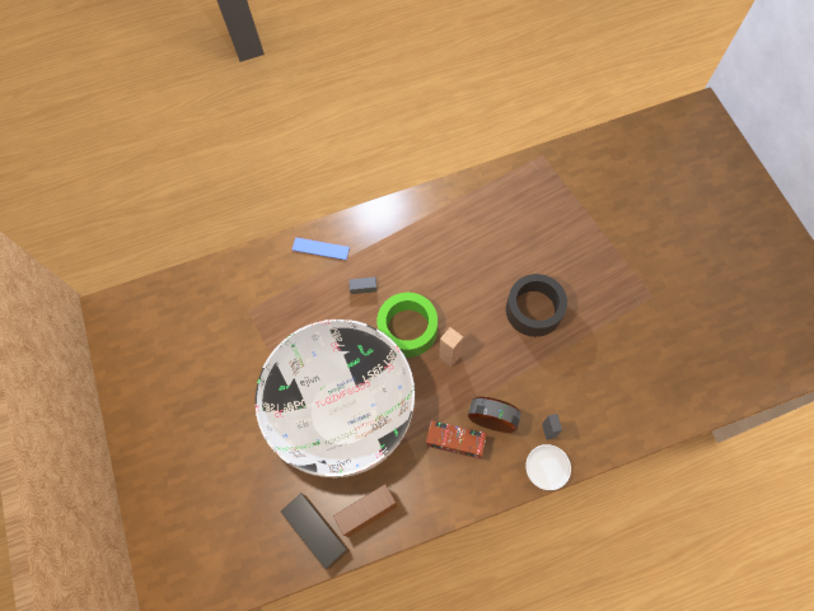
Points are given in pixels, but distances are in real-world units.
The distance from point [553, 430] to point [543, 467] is 0.084 meters.
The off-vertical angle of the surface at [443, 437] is 90 degrees.
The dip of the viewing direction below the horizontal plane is 68 degrees.
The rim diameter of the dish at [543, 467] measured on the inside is 0.071 meters.
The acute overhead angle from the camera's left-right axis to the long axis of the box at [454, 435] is 13 degrees.
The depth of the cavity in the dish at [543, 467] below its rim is 0.009 meters.
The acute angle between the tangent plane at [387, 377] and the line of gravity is 42 degrees.
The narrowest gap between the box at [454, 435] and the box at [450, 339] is 0.109 meters.
